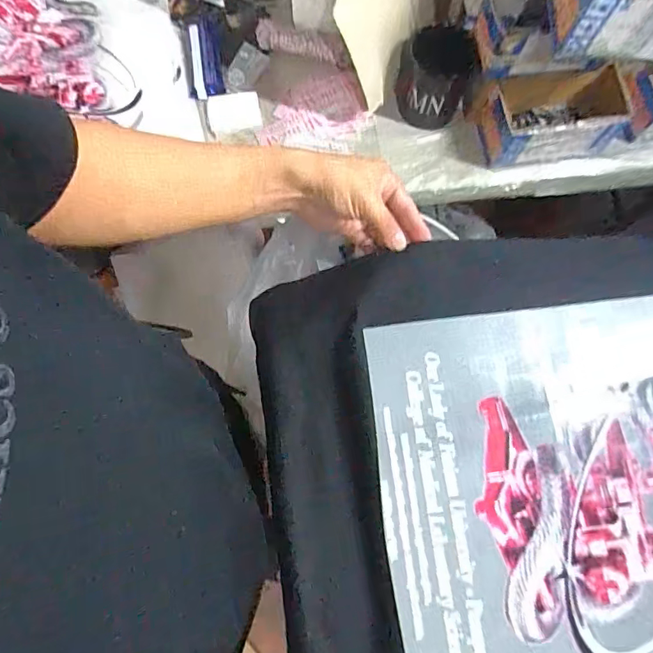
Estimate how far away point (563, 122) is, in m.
0.586
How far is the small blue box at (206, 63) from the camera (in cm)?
66.4
